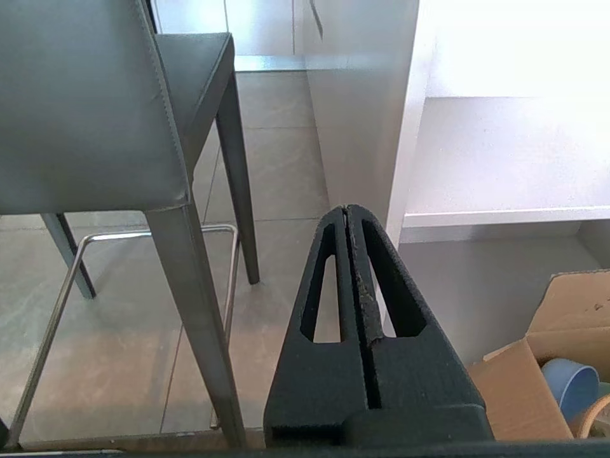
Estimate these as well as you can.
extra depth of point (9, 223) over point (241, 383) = 390 millimeters.
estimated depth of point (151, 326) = 904 millimeters.
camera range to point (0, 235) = 1147 millimeters.
